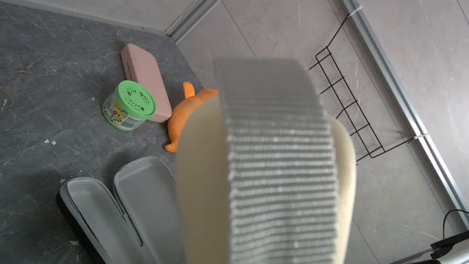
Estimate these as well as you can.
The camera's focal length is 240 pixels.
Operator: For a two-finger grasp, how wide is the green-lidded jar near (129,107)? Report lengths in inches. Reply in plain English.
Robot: Something like 3.1 inches.
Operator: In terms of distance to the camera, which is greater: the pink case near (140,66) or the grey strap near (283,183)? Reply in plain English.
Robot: The pink case.
